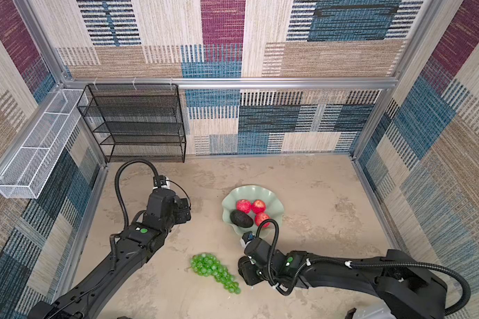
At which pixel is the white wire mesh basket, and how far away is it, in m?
(24, 177), 0.713 m
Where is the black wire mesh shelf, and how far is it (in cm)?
(129, 122), 112.1 cm
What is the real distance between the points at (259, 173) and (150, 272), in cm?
60.7
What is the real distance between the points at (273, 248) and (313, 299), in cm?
29.9
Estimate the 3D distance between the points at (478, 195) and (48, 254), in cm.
125.7
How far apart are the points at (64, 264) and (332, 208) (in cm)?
103.0
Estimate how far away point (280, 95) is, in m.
1.047
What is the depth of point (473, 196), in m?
0.687
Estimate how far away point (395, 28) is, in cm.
85.4
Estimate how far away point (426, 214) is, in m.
0.859
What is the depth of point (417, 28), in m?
0.835
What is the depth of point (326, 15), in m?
0.810
